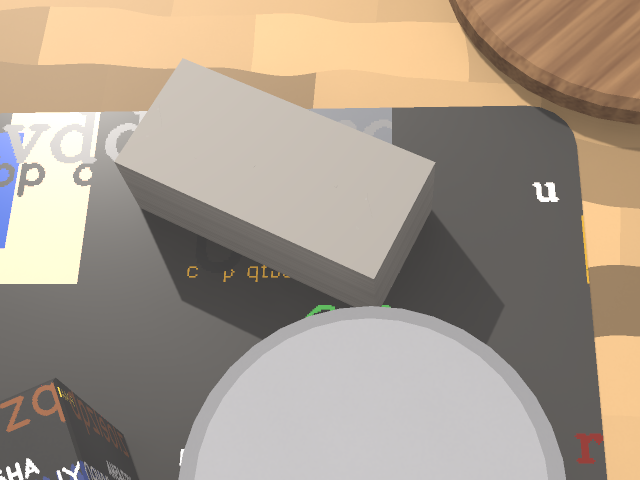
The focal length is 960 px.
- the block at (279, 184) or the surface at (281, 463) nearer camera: the surface at (281, 463)
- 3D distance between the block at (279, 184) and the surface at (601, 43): 12 cm
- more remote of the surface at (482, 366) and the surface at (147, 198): the surface at (147, 198)
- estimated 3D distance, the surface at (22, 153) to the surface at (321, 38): 11 cm
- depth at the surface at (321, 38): 35 cm
